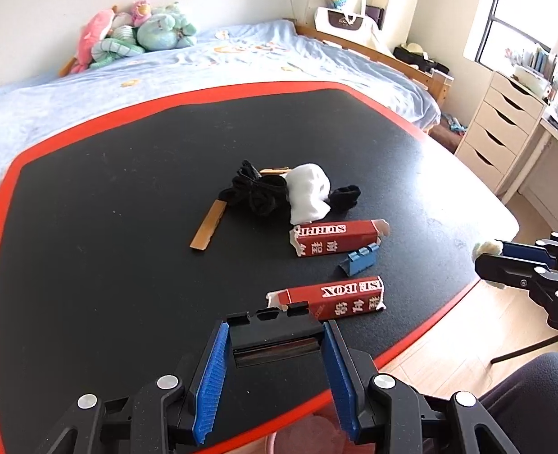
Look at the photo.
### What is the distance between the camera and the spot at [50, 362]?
13.6 cm.

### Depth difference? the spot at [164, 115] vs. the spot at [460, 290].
16.5 cm.

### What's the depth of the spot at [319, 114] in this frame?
43.1 cm.

